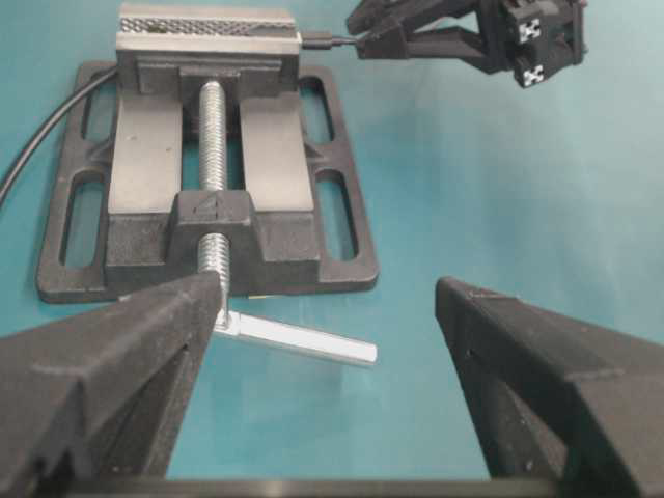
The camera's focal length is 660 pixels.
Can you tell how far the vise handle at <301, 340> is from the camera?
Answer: 281 mm
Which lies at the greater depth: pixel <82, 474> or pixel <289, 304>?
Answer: pixel <289, 304>
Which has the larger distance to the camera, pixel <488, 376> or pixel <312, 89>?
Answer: pixel <312, 89>
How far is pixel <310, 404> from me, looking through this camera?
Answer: 300 mm
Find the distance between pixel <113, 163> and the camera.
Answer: 342 mm
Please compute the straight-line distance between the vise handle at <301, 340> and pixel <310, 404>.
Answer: 37 mm
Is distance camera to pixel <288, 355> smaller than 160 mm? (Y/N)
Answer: N
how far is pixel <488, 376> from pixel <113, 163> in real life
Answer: 258 mm
